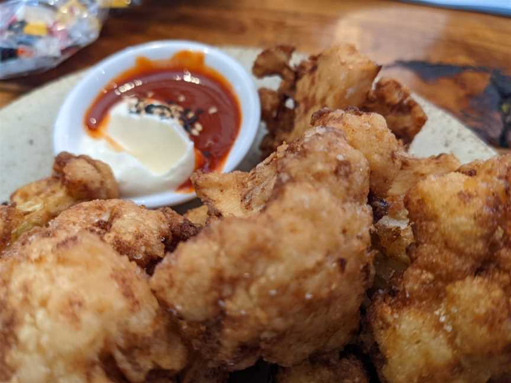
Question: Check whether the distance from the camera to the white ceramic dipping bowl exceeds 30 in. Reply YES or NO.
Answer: NO

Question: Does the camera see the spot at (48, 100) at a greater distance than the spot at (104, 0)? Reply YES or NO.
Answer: NO

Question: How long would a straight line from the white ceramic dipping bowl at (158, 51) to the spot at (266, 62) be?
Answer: Looks like 2.4 in.

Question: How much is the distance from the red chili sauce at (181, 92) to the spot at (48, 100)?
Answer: 2.2 in

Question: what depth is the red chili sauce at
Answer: I'd say 12.4 in.

